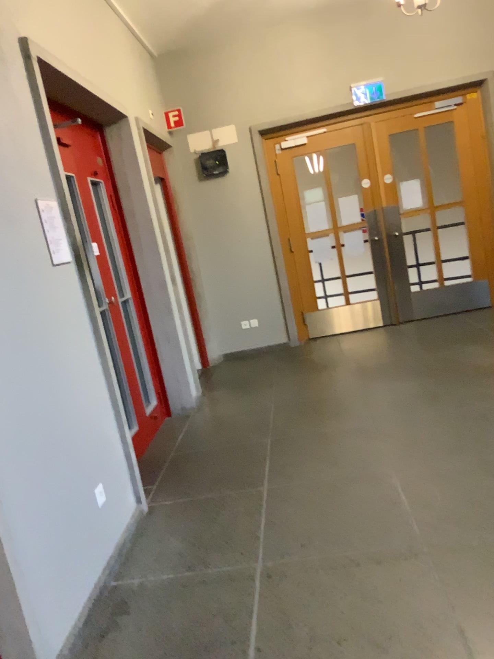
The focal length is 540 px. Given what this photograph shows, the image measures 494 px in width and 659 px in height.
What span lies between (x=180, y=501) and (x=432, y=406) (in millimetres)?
1787

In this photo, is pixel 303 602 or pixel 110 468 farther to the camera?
pixel 110 468

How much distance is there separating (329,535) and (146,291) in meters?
2.53

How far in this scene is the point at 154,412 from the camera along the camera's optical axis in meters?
4.25

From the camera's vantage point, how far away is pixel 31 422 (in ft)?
6.59

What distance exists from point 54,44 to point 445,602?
3.22m

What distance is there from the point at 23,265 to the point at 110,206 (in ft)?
6.46

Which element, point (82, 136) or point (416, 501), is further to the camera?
point (82, 136)

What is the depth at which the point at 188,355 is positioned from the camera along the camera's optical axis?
467 cm

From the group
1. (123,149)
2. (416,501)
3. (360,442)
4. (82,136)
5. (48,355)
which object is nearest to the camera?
(48,355)

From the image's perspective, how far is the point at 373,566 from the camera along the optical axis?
2154mm

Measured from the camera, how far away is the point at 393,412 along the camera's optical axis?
12.2 feet

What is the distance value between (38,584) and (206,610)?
0.64m

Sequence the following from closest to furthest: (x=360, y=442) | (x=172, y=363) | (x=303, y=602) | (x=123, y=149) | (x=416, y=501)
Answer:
(x=303, y=602), (x=416, y=501), (x=360, y=442), (x=123, y=149), (x=172, y=363)

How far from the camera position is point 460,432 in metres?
3.19

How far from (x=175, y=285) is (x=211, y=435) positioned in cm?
133

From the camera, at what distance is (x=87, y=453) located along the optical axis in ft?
7.96

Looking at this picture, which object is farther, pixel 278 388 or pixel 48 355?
pixel 278 388

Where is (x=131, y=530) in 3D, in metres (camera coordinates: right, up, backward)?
(-0.58, -1.05, -2.76)

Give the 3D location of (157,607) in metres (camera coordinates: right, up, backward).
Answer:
(-0.35, -1.14, -2.17)

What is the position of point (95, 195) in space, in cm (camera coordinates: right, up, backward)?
(-107, 90, -385)

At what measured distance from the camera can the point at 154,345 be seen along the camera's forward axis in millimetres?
4352

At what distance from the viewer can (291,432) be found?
3734mm
